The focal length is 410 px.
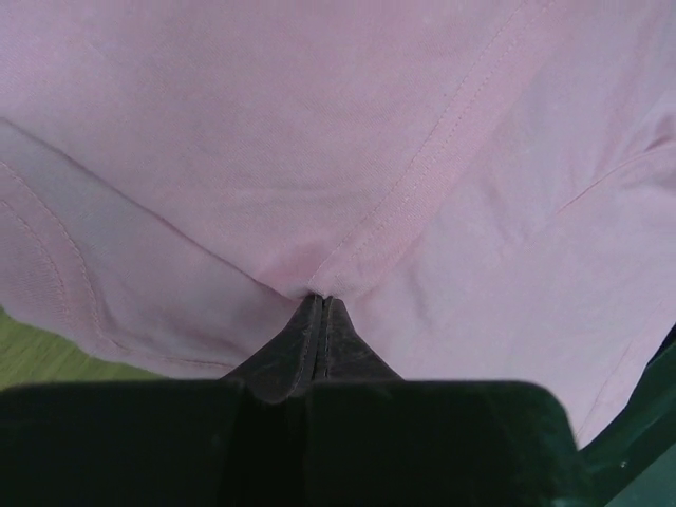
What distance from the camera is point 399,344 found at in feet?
0.605

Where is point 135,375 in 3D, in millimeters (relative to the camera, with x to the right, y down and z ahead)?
(-75, 42, 150)

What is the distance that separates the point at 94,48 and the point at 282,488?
114 millimetres

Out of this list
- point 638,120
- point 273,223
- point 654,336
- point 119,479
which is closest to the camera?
point 119,479

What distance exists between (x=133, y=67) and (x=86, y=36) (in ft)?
0.039

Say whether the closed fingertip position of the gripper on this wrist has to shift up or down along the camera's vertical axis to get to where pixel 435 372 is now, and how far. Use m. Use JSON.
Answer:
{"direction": "down", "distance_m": 0.039}

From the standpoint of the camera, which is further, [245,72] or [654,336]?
[654,336]

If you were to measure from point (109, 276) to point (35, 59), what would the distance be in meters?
0.062

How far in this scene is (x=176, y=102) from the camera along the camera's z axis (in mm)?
117

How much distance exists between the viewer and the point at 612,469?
33.1 cm

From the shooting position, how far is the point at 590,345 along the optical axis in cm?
24.6

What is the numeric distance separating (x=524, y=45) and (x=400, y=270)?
0.305 ft

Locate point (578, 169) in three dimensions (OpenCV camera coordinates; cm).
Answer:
(10.5, -4.0, 18.1)

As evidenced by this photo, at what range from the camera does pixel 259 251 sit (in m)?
0.143

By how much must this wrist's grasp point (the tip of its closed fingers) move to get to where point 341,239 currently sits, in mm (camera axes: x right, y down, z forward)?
(6, -24, 3)

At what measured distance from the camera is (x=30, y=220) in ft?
0.386

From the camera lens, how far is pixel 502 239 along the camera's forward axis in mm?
181

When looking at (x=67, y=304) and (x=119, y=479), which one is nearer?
(x=119, y=479)

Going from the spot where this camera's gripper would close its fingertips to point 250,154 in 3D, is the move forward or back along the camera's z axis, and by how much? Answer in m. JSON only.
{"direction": "back", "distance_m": 0.020}

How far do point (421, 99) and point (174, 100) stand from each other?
0.262 feet

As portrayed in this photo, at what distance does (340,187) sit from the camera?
14.5 cm

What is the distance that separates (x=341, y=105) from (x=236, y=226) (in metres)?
0.053

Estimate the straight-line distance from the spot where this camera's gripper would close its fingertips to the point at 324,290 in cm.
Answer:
0.8

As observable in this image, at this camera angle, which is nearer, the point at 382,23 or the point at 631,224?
the point at 382,23

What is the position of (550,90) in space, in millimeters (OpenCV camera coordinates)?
(81, -65, 158)

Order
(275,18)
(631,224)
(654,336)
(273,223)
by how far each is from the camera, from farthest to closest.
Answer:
(654,336) → (631,224) → (273,223) → (275,18)

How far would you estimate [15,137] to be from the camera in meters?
0.110
